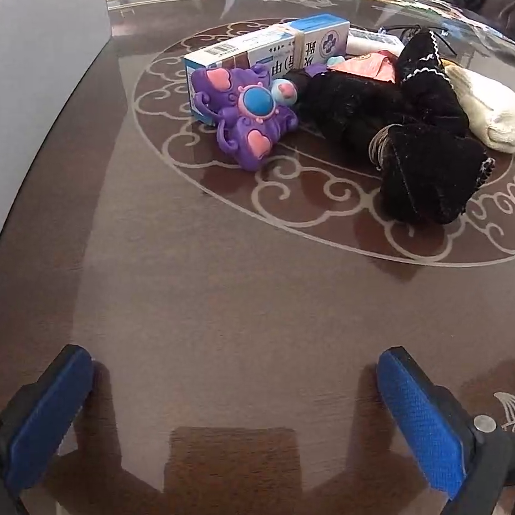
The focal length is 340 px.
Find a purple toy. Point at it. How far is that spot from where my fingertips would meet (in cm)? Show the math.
Where the fingertips would meet: at (231, 340), depth ≈ 13.1 cm
Purple toy: at (251, 128), depth ≈ 15.4 cm
Ahead = object depth - fingertip depth = 15.4 - 13.1 = 2.3 cm
Right of the fingertips ≈ 0.9 cm
Down from the fingertips ≈ -9.3 cm
Total distance = √(ahead² + right² + down²) = √(2.3² + 0.9² + (-9.3)²) = 9.6 cm
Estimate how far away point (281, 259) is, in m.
0.139
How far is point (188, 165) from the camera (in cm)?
17.1
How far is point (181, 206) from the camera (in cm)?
15.5
